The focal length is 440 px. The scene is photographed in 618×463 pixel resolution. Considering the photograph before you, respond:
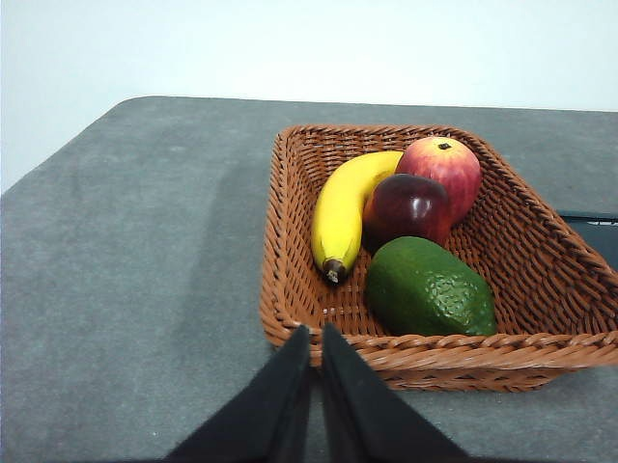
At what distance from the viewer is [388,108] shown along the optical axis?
0.682 metres

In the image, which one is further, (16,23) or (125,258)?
(16,23)

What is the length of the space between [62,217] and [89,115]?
0.381 metres

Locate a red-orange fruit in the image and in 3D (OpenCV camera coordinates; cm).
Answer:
[443, 167], at (9.7, -4.9, 33.3)

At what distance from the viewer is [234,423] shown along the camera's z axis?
0.075 metres

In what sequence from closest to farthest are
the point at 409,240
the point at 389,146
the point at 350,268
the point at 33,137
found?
the point at 409,240, the point at 350,268, the point at 389,146, the point at 33,137

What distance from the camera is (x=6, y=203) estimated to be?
1.309 feet

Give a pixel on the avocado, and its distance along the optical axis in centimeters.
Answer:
[430,287], 23.8 centimeters

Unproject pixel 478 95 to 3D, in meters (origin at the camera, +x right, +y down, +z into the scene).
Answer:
(0.253, -0.214, 0.688)

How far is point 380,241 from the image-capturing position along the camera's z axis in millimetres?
314

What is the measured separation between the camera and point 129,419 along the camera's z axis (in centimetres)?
22.5

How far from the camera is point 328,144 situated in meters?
0.416

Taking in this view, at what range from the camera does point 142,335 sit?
27.3 cm

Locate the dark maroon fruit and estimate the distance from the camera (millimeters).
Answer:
(407, 204), 299 millimeters

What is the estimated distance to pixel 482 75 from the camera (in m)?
0.670

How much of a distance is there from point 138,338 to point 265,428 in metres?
0.223

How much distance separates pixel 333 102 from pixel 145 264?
1.500 feet

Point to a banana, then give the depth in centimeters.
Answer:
(345, 206), 31.8 centimeters

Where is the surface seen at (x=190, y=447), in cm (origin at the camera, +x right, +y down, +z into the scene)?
(-2.0, 3.4, 7.0)

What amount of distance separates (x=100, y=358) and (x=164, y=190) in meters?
0.209
